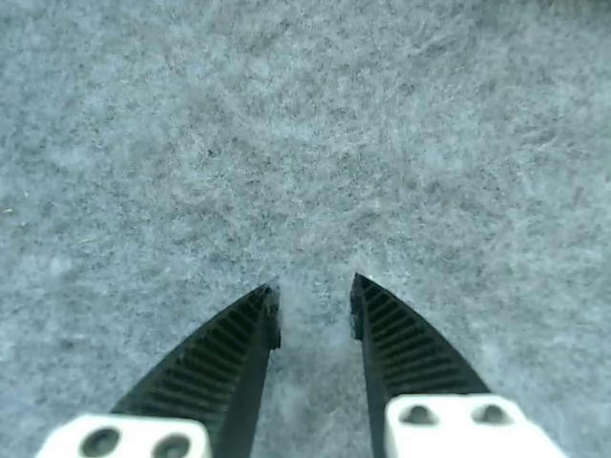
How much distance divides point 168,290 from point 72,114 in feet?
0.22

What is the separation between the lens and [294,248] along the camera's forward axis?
0.441 feet

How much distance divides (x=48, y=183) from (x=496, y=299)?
14.6 centimetres

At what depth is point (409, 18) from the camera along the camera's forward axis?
139 millimetres

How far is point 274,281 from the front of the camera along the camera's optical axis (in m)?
0.13

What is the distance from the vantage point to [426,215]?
132 millimetres

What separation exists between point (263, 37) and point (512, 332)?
120 mm

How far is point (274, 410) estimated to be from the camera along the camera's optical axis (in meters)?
0.13

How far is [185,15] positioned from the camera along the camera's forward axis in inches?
5.66

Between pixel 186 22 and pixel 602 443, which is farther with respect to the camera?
pixel 186 22

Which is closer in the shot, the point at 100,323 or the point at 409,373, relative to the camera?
the point at 409,373

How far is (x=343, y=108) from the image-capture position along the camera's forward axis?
137 millimetres

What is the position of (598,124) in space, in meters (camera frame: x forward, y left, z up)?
(0.132, -0.090, 0.032)

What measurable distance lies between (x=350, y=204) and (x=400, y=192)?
16mm

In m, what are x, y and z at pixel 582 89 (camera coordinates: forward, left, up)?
(0.133, -0.086, 0.043)

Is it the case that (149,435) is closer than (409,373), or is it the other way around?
(149,435)

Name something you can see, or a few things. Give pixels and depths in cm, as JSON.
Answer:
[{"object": "grey counter", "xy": [305, 144], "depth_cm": 13.7}]

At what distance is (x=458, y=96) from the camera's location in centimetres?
13.5
